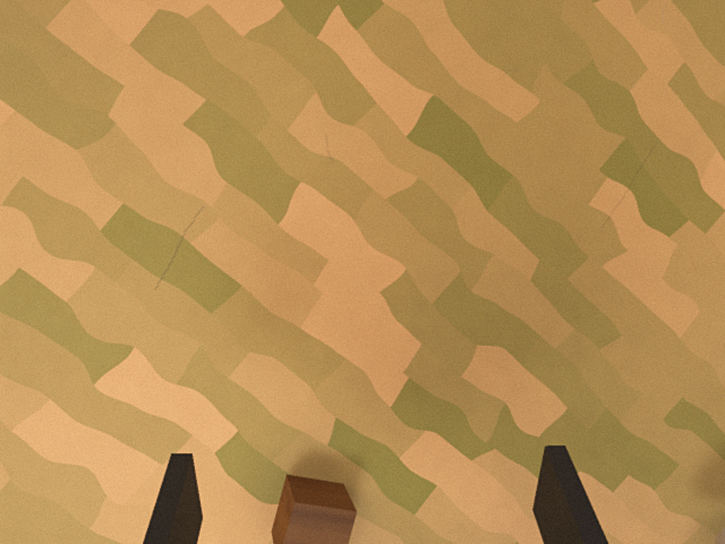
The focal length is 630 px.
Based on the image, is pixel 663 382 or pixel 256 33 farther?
pixel 663 382

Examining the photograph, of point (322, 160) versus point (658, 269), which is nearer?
point (322, 160)

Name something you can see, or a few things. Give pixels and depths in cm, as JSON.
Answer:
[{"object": "cube", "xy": [313, 512], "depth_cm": 17.4}]

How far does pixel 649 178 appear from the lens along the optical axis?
20.9cm

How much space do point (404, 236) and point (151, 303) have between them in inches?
2.99

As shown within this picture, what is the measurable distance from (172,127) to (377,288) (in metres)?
0.07

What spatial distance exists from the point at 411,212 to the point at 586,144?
6.2 cm

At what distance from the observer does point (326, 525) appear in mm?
175

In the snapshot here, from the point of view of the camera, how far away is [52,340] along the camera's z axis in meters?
0.17

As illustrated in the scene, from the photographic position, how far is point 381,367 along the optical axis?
0.19 meters

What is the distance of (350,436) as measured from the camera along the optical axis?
0.19m

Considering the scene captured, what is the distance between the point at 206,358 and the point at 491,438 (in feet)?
0.31

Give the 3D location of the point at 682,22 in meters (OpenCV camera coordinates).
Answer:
(0.105, -0.082, 0.206)

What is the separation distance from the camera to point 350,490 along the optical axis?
0.642 ft

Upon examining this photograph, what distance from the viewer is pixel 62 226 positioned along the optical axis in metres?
0.17

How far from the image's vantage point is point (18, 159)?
0.16m

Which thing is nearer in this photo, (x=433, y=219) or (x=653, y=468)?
(x=433, y=219)

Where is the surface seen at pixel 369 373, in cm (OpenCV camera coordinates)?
(0.2, 3.1, 19.3)
